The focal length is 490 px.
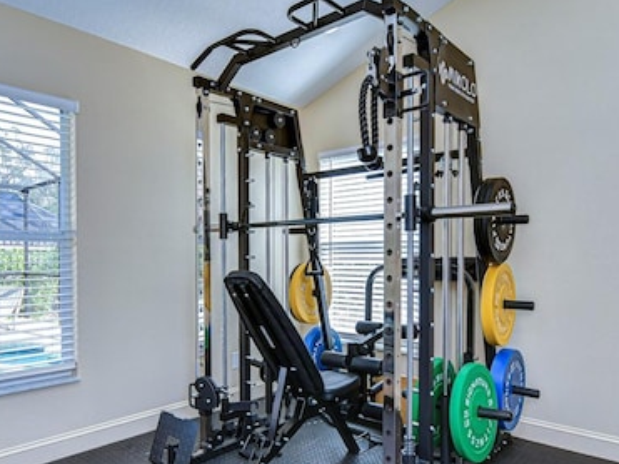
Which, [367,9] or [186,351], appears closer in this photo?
[367,9]

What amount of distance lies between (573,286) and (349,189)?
1.82 m

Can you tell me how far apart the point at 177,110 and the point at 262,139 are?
75 centimetres

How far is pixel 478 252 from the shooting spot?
9.25ft

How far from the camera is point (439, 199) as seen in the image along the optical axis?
3.23m

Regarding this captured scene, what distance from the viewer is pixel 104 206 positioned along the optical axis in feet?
9.70

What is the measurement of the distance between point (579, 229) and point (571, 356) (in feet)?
2.51

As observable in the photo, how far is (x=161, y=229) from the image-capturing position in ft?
10.7

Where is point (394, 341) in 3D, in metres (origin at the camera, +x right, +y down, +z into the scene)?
(0.34, 0.44, 1.97)

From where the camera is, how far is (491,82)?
11.0ft

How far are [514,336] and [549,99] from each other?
4.93 feet

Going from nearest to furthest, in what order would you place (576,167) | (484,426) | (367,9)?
(367,9), (484,426), (576,167)

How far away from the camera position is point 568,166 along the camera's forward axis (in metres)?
3.08

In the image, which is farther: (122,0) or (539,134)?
(539,134)

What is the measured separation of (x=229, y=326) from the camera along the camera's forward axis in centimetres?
366

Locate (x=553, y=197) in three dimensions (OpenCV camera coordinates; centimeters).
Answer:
(149, -21, 313)

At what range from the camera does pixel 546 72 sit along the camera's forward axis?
124 inches

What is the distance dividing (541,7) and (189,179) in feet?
8.30

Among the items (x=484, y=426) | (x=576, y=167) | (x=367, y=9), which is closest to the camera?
(x=367, y=9)

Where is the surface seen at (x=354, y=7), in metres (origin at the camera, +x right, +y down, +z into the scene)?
(0.19, -0.96, 2.13)

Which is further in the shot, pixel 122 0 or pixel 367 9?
pixel 122 0

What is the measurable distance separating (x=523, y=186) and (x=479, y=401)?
4.82 feet

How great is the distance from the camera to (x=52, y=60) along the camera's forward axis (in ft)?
9.02
